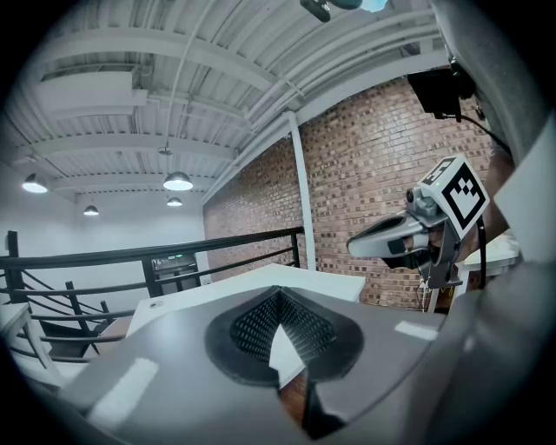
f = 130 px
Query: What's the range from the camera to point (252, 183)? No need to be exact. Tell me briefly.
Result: Looking through the camera, point (252, 183) is about 249 centimeters away.
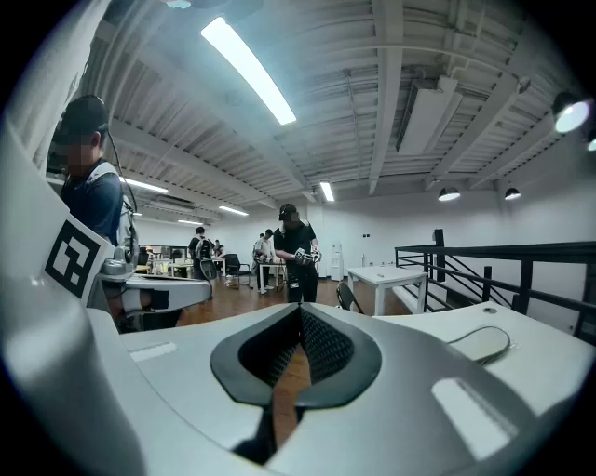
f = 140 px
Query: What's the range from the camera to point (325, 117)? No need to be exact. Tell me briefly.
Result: Looking through the camera, point (325, 117) is about 178 centimeters away.
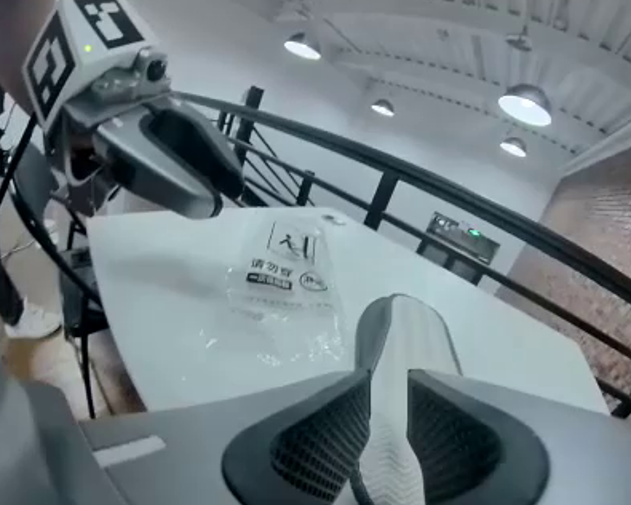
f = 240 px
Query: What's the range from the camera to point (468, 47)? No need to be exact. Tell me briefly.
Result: Looking through the camera, point (468, 47) is about 231 centimeters away.
